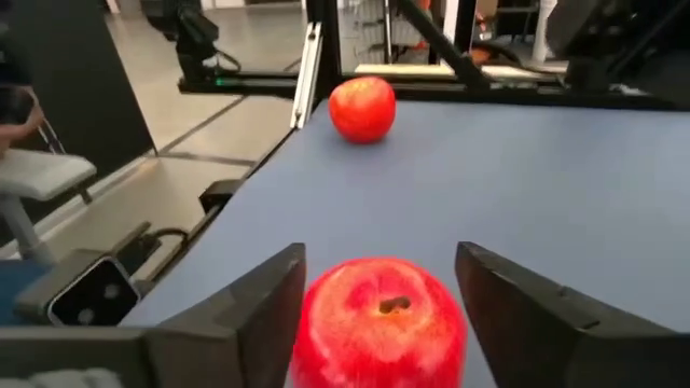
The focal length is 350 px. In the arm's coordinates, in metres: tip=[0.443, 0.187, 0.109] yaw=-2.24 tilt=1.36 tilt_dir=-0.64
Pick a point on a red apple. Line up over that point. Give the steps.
Red apple: at (382, 340)
Spot straight below the gripper: (384, 317)
Offset right in the image ≈ -0.002 m
Offset up in the image ≈ -0.008 m
Image right, in the arm's axes = (cos(yaw), sin(yaw)) = (cos(-2.24), sin(-2.24)) = (-0.620, -0.784)
Image up, in the arm's axes = (-sin(yaw), cos(yaw)) = (0.784, -0.620)
Move = offset right × image right + offset up × image up = -0.002 × (-0.620, -0.784) + (-0.008) × (0.784, -0.620) = (-0.005, 0.007) m
Target = tip + move = (0.443, 0.187) + (-0.005, 0.007) = (0.438, 0.194) m
Distance to move = √((-0.005)² + 0.007²) = 0.009 m
Lined up before moving (within 0.02 m)? 0.009 < 0.02, so yes
